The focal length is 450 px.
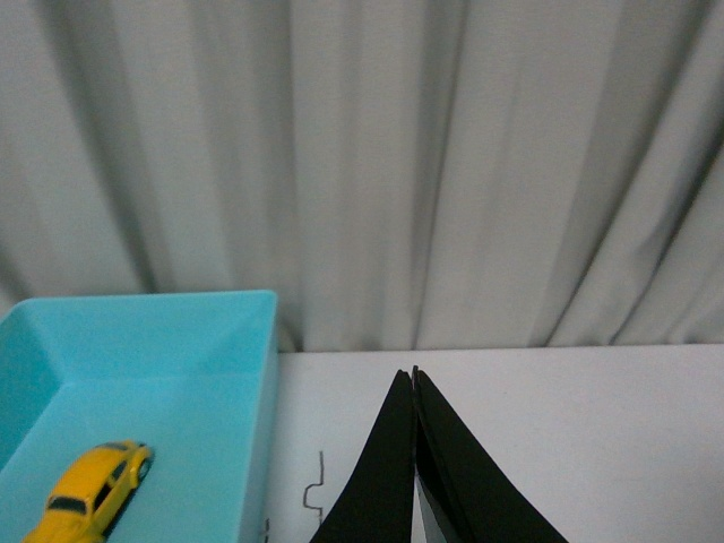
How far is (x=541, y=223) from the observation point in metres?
0.417

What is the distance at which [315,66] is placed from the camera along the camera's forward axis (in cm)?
32.6

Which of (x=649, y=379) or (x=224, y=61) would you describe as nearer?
(x=224, y=61)

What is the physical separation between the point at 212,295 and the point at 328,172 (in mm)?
162

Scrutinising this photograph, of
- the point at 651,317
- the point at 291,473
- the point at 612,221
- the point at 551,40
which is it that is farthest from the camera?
the point at 651,317

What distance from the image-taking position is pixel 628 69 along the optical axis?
1.182ft

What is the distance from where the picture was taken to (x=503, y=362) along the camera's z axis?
50.3cm

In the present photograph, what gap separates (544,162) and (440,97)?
0.104 m

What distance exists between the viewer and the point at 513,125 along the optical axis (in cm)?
35.8

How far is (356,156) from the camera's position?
37.3 cm

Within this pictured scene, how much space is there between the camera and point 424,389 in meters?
0.089

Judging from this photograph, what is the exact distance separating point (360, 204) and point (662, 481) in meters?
0.358

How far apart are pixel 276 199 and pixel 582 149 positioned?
268 mm

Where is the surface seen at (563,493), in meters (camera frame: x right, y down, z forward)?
(0.171, 0.182, 0.378)

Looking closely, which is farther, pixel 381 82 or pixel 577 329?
pixel 577 329

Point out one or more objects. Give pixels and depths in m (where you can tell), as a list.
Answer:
- curtain [372, 170]: 0.382 m
- thin dark squiggle [307, 490]: 0.372 m
- white counter [588, 430]: 0.431 m
- teal bin [255, 372]

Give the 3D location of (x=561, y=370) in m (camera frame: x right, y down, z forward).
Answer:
(0.220, 0.102, 0.494)

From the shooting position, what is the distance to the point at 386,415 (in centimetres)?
8.1
